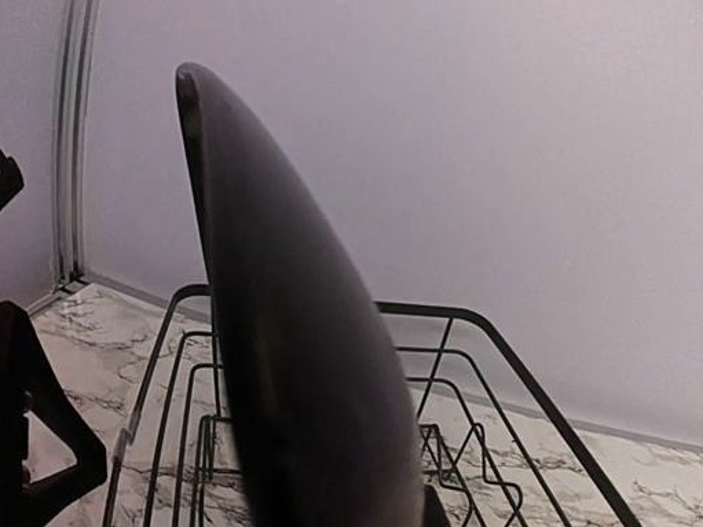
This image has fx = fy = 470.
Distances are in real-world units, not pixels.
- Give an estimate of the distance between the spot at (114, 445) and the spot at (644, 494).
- My estimate is 47.5 centimetres.
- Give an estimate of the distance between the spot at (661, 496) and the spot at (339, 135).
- My estimate is 48.1 centimetres.
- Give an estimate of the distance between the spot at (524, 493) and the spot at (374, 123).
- My estimate is 36.0 centimetres.
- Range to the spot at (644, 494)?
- About 36.0 centimetres.
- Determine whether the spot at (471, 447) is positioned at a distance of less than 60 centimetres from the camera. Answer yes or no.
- yes
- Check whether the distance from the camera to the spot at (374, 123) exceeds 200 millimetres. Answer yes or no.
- yes
